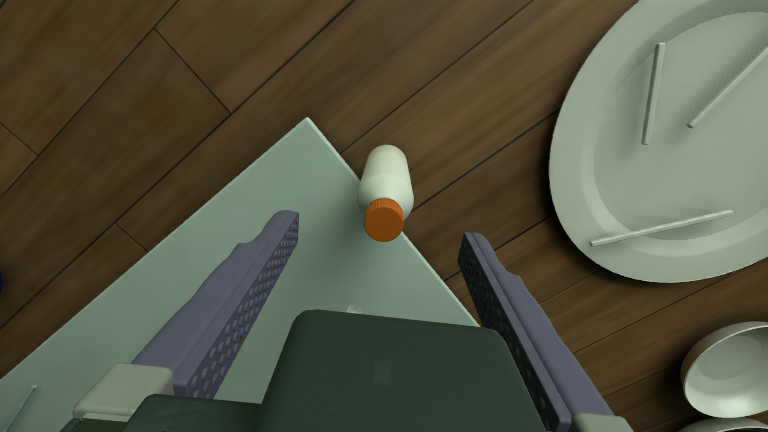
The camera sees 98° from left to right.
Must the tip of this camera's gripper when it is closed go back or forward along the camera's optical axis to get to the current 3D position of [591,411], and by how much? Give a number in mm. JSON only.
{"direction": "back", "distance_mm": 92}

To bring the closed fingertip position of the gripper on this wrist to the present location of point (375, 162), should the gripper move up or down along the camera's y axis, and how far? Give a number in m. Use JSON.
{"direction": "up", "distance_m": 0.060}

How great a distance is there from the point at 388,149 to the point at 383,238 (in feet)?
0.50

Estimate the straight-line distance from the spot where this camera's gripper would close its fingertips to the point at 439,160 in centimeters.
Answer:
25.1

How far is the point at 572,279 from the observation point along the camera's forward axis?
0.46 m

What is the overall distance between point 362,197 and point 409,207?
3.9 cm

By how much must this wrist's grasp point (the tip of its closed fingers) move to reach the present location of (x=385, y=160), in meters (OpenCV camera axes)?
(0.003, -0.062, 0.144)

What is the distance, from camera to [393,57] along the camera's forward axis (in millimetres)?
357

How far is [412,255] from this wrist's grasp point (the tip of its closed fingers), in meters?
0.27

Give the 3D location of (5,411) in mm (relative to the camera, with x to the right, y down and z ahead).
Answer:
(-627, 324, 557)

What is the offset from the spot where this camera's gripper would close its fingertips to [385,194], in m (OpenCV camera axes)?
(0.003, -0.027, 0.090)

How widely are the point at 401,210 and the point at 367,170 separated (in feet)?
0.25

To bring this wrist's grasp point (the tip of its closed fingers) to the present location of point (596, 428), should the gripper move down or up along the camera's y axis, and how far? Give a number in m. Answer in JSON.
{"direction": "down", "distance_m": 0.035}

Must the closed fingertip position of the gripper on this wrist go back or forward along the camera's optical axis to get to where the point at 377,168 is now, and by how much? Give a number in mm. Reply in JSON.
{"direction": "forward", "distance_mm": 119}

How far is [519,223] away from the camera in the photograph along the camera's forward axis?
426mm

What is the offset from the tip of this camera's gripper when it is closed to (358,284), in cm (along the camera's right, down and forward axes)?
(-3.2, 8.1, 28.2)

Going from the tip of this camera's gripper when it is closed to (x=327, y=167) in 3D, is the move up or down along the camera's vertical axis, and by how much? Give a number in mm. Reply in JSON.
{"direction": "up", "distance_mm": 67}

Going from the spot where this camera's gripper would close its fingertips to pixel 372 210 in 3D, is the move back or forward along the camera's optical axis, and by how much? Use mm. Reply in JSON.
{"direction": "forward", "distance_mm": 62}

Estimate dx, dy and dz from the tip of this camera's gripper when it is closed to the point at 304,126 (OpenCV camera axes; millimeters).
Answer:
(-87, -110, 206)

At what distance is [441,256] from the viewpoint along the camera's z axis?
446 mm
